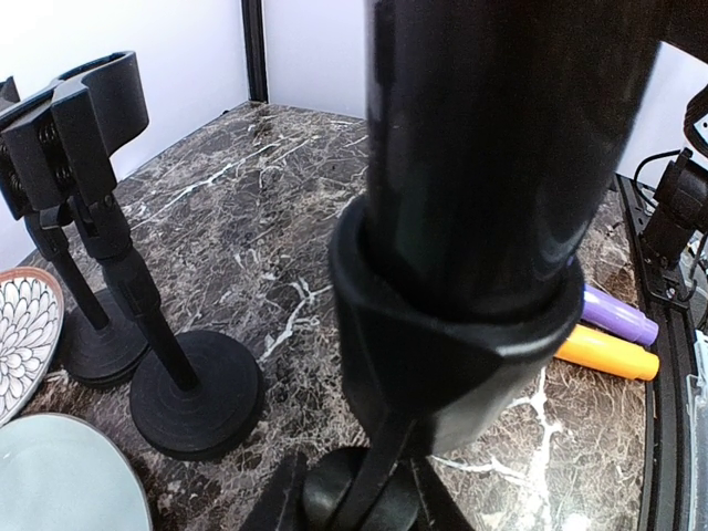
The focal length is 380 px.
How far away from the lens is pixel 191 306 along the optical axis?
0.332m

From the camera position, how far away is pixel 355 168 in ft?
1.657

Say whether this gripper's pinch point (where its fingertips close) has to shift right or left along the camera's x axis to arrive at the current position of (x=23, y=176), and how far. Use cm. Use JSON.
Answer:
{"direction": "left", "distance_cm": 11.4}

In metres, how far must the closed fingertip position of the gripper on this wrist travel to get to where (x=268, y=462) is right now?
0.174

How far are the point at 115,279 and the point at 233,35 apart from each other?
2.190ft

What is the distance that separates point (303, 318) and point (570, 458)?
250mm

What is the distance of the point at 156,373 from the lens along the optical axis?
0.263 metres

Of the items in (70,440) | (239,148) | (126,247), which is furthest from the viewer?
(239,148)

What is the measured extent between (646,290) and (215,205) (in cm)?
52.7

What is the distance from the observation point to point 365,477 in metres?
0.066

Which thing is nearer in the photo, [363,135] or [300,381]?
[300,381]

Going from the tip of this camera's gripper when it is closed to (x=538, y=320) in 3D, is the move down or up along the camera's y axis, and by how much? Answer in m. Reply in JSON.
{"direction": "up", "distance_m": 0.046}

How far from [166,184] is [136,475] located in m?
0.396

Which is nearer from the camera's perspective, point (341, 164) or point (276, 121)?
point (341, 164)

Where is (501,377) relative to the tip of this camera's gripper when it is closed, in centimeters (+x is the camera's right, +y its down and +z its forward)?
(2.2, -3.6, -3.7)

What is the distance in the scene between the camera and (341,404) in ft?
0.882

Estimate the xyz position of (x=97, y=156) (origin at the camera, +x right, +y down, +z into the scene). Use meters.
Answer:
(-0.085, -0.038, 0.108)

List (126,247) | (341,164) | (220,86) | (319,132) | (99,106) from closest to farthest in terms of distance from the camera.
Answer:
(99,106) < (126,247) < (341,164) < (319,132) < (220,86)

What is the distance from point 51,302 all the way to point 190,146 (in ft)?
1.160

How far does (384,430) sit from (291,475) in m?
0.022

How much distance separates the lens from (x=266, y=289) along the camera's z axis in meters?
0.350

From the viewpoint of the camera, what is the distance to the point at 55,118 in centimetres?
8.9

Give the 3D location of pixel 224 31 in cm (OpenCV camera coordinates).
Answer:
(-23.2, -45.2, 60.7)

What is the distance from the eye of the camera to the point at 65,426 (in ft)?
0.710

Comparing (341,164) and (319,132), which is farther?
(319,132)

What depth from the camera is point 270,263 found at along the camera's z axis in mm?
374

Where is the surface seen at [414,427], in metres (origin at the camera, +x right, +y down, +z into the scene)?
(0.013, 0.031, 0.068)
